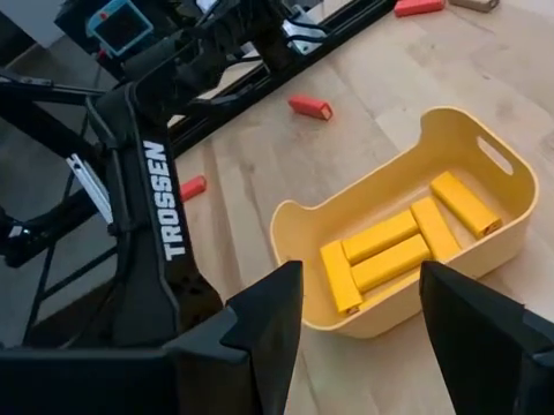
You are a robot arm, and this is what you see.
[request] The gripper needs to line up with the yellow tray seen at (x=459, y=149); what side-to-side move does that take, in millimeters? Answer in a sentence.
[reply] With respect to the gripper tips, the lateral displacement of the yellow tray seen at (x=459, y=149) is 111 mm right.
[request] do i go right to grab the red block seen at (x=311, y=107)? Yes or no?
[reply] No.
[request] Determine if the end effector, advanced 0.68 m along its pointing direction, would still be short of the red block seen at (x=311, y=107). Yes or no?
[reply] No.
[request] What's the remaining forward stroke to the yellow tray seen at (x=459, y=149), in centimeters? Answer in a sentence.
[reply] Depth-wise, along the approach, the yellow tray seen at (x=459, y=149) lies in front of the fingers by 24.8 cm.
